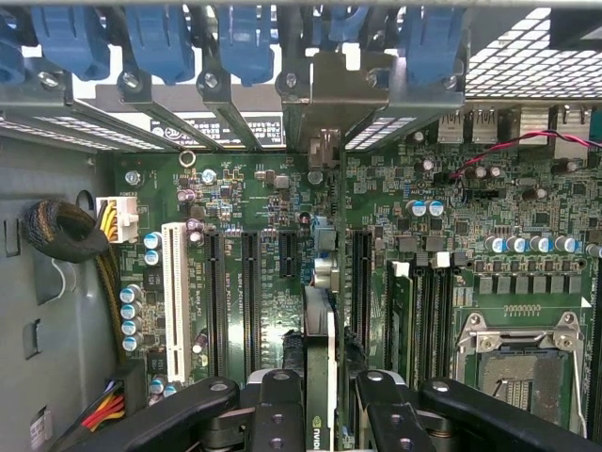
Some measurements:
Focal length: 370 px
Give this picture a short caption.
Robot gripper holding a card inside a computer
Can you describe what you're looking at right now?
I see the inside of an open computer case with a green circuit board, a row of blue clips along the top, and my black gripper holding a card near the middle.
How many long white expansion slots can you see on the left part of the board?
There is one long white slot.
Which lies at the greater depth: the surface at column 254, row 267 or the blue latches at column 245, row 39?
The surface at column 254, row 267.
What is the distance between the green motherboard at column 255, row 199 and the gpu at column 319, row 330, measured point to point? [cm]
9.5 centimetres.
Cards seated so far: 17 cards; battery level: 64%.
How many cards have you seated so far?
I have seated 17 cards so far.
